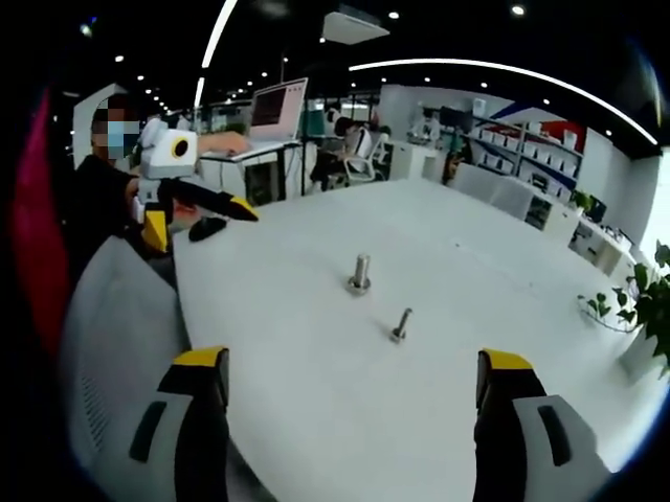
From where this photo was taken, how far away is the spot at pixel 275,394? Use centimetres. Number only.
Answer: 20.5
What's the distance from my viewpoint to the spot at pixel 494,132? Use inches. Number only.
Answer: 115.9
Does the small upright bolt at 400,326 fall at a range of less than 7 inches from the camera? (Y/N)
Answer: N
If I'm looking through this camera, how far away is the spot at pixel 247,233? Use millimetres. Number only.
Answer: 497
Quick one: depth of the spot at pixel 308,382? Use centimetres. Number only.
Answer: 22.4
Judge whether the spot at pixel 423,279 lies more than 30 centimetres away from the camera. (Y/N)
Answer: Y
